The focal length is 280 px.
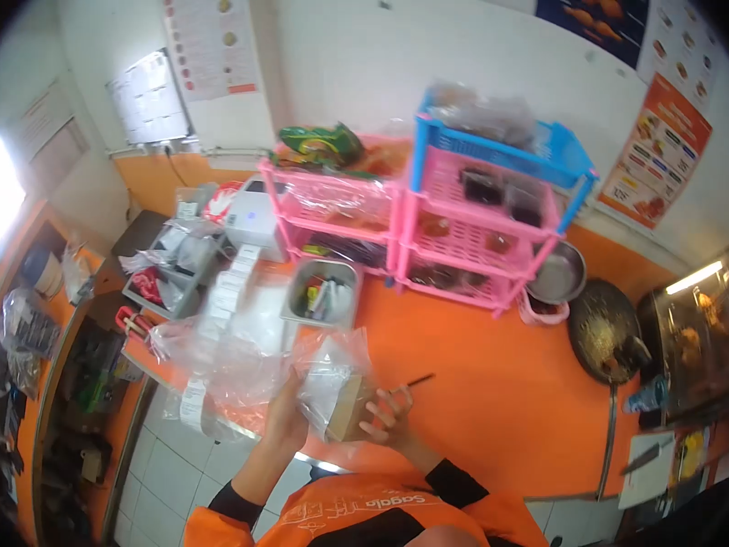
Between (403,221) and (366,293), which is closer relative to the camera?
(403,221)

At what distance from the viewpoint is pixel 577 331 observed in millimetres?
616

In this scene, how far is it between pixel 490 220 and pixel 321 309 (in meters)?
0.436

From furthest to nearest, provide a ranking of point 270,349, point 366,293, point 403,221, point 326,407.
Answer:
point 366,293
point 270,349
point 403,221
point 326,407

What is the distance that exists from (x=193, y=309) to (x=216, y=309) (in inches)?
4.76

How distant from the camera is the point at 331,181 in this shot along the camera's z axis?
1.621 feet

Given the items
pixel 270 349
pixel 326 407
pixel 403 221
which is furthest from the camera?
pixel 270 349

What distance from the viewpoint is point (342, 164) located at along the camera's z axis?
546 mm

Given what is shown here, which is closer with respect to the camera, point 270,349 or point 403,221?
point 403,221

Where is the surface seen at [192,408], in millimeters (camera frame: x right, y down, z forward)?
(-390, 308, 492)

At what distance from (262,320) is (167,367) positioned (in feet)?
1.010

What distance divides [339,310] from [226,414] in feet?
1.230

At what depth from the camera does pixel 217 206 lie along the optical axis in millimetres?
770

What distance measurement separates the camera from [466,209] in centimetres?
51.4

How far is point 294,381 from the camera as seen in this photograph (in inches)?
13.80

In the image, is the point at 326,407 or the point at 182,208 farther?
the point at 182,208

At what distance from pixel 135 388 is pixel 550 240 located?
1934mm

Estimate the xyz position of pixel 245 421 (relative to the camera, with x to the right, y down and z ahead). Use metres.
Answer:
(-0.269, 0.337, 0.528)

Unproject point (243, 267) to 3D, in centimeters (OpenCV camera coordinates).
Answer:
(-31.8, -1.7, 68.8)

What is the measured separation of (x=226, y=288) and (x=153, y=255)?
10.65 inches

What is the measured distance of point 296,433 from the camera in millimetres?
304

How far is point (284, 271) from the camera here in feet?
2.618

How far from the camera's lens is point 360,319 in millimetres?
658
